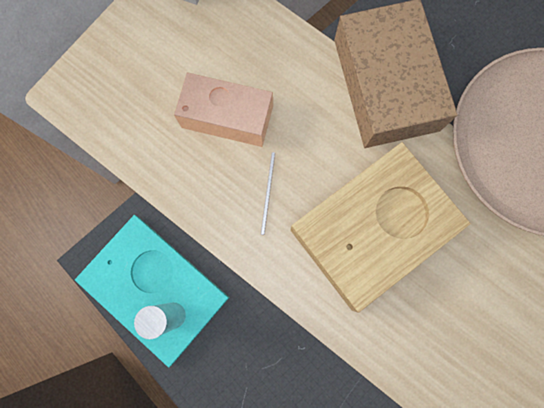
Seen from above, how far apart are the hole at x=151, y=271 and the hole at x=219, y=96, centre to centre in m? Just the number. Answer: 0.157
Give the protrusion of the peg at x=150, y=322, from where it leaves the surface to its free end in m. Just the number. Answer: 0.067
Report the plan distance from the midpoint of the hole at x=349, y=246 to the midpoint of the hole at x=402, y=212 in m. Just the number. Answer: 0.052
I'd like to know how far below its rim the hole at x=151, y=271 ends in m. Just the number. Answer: 0.006
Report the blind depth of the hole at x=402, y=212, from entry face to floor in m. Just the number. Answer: 0.009
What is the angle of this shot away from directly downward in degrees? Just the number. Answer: 10
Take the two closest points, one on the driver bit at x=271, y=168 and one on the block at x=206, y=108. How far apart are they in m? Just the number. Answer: 0.010
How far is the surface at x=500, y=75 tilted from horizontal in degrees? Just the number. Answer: 24
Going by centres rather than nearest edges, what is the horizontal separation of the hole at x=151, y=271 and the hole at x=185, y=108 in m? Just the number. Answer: 0.139
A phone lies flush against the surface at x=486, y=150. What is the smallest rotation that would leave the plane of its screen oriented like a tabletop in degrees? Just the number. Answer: 0
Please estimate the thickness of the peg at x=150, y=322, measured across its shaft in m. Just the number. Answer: 0.021
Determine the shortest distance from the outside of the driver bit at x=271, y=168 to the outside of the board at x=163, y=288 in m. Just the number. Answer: 0.058
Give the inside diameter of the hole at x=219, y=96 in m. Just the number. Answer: 0.018
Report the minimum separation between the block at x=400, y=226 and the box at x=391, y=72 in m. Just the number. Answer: 0.010
